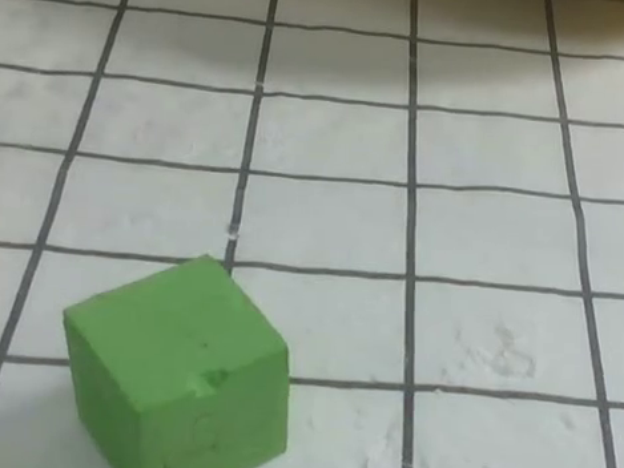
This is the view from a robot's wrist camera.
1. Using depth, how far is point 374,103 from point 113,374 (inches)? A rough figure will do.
6 inches.
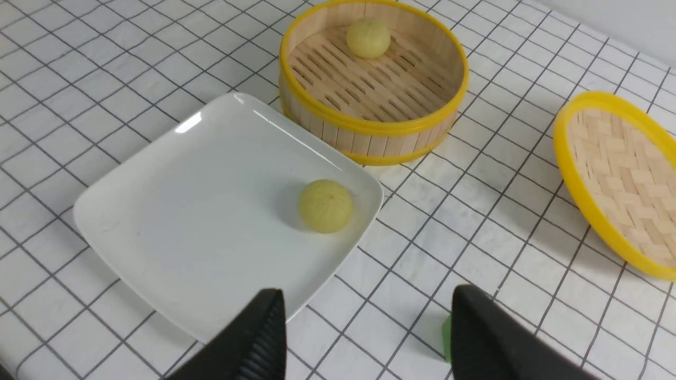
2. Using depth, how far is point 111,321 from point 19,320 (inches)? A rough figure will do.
3 inches.
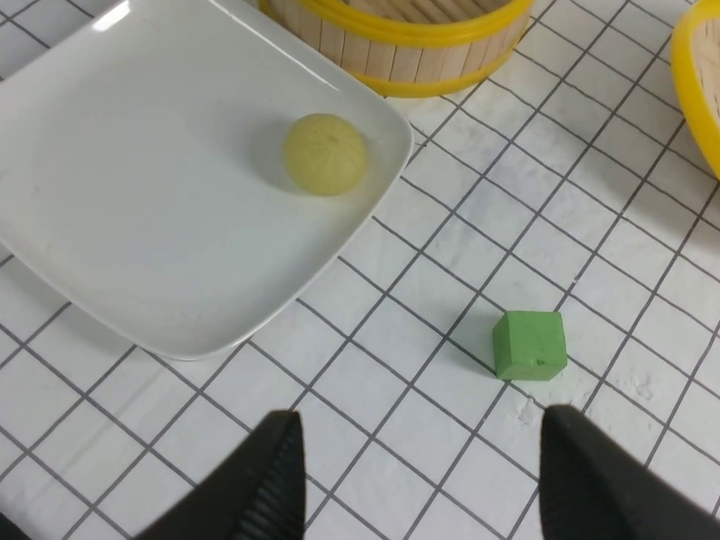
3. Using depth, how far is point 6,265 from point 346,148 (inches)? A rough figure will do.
9 inches.
